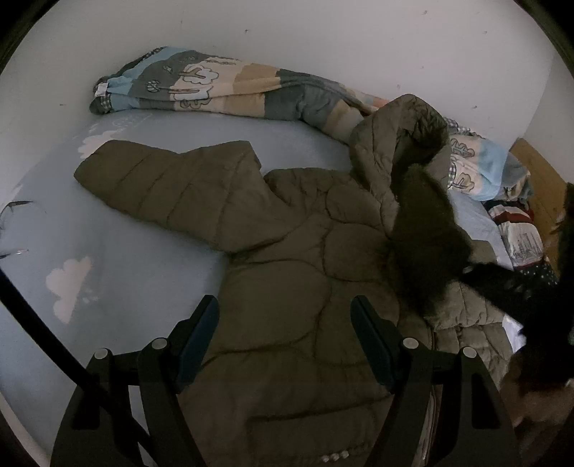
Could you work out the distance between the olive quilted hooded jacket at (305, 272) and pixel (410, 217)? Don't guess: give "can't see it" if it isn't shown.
Roughly 13.7 centimeters.

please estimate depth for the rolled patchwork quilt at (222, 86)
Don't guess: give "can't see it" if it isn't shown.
Roughly 47.5 centimeters.

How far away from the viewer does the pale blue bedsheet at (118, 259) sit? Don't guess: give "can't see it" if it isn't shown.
Roughly 23.0 centimeters.

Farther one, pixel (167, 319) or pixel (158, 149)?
Pixel (158, 149).

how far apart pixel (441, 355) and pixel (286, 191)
Roughly 29.8 centimeters.

